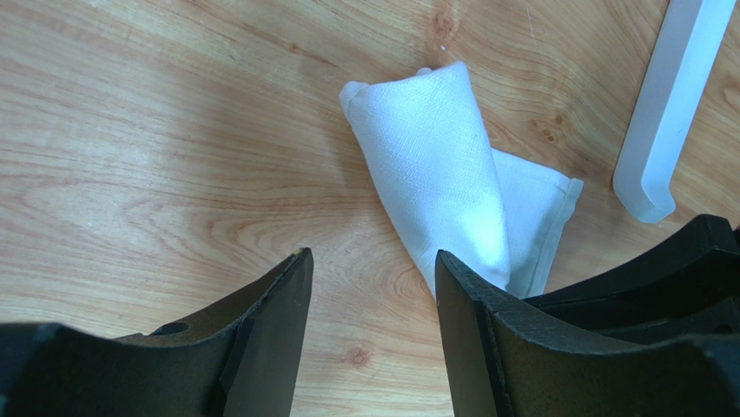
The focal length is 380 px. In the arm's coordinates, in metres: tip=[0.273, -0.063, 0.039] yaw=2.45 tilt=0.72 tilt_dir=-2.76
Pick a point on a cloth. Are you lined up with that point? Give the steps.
Cloth: at (479, 204)
Going straight down, the gripper lands at: (344, 231)
Gap right in the image ≈ 0.053 m
Gap up in the image ≈ 0.016 m
Image right, in the arm's axes = (cos(yaw), sin(yaw)) = (cos(2.45), sin(2.45)) = (-0.770, 0.638)
Image up, in the arm's axes = (-sin(yaw), cos(yaw)) = (-0.638, -0.770)
Move = gap right × image right + gap up × image up = 0.053 × (-0.770, 0.638) + 0.016 × (-0.638, -0.770) = (-0.051, 0.021) m
Target = tip + move = (0.273, -0.063) + (-0.051, 0.021) = (0.222, -0.042) m
Length of the move = √((-0.051)² + 0.021²) = 0.055 m
Lined up (within 0.02 m)? 0.055 ≥ 0.02, so no
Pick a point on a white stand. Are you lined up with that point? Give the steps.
White stand: at (697, 17)
Going straight down, the gripper lands at: (344, 231)
Gap right in the image ≈ 0.203 m
Gap up in the image ≈ 0.109 m
Image right, in the arm's axes = (cos(yaw), sin(yaw)) = (cos(2.45), sin(2.45)) = (-0.770, 0.638)
Image up, in the arm's axes = (-sin(yaw), cos(yaw)) = (-0.638, -0.770)
Move = gap right × image right + gap up × image up = 0.203 × (-0.770, 0.638) + 0.109 × (-0.638, -0.770) = (-0.226, 0.046) m
Target = tip + move = (0.273, -0.063) + (-0.226, 0.046) = (0.047, -0.017) m
Length of the move = √((-0.226)² + 0.046²) = 0.231 m
Lined up (within 0.02 m)? 0.231 ≥ 0.02, so no
